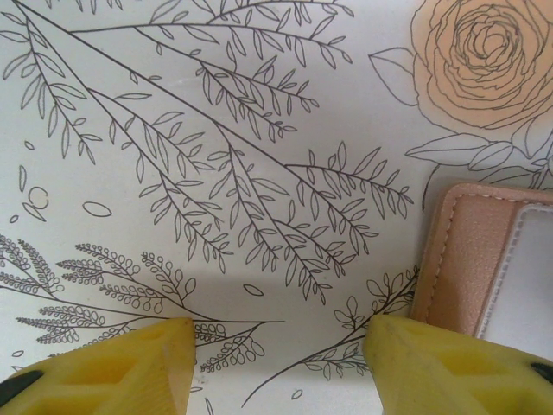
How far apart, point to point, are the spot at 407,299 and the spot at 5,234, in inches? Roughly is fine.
Approximately 4 inches.
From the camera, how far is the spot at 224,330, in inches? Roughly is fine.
Approximately 4 inches.
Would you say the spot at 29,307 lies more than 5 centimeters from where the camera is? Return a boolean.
True
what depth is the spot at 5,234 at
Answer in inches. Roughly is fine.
Approximately 4 inches.
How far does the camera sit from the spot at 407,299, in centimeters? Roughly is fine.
Approximately 9 centimeters.
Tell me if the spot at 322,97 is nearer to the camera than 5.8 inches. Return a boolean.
True
